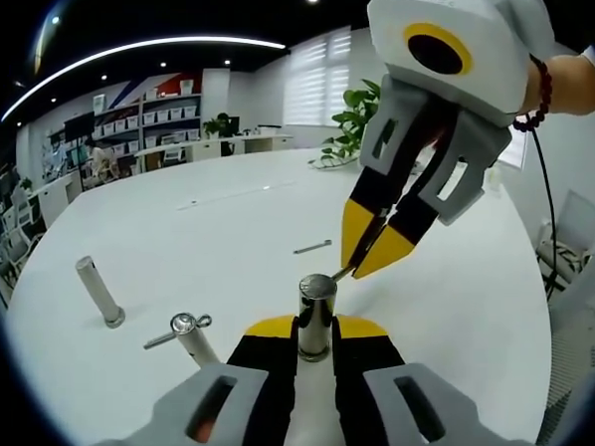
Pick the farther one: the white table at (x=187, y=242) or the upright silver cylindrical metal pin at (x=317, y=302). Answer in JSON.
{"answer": "white table"}

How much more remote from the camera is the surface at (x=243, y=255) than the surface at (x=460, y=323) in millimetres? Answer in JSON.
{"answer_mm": 103}

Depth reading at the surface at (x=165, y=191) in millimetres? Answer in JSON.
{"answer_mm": 462}

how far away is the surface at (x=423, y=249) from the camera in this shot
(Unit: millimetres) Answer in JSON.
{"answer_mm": 247}

